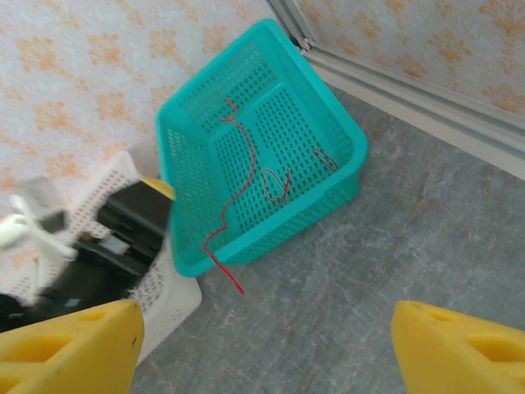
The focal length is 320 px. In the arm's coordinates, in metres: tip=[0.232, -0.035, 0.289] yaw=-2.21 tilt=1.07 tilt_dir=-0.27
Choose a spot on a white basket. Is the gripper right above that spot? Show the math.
White basket: at (168, 295)
Where the gripper would land: (432, 352)
Offset right in the picture ≈ -0.248 m
Offset up in the picture ≈ 0.061 m
Picture right, in the arm's axes = (cos(yaw), sin(yaw)) = (cos(-2.21), sin(-2.21)) = (-0.597, -0.803)
Picture up, in the arm's axes = (-sin(yaw), cos(yaw)) = (0.803, -0.597)
Move = offset right × picture right + offset up × picture up = -0.248 × (-0.597, -0.803) + 0.061 × (0.803, -0.597) = (0.197, 0.163) m
New position = tip + move = (0.232, -0.035) + (0.197, 0.163) = (0.429, 0.128) m
Length of the move = √(0.197² + 0.163²) = 0.256 m
Lined up (within 0.02 m)? 0.256 ≥ 0.02, so no
